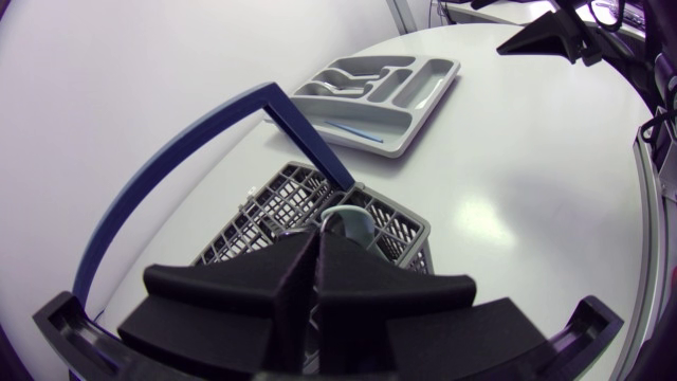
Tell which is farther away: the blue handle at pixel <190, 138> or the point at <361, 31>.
point at <361, 31>
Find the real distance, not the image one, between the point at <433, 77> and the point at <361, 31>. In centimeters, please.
63.0
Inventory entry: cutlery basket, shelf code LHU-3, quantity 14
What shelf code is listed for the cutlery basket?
LHU-3
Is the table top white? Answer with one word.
Yes
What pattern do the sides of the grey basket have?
an open grid
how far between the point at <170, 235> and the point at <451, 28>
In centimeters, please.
103.9
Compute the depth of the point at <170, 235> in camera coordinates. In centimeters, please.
49.2
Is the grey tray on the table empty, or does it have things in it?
The tray has a few utensils in it.
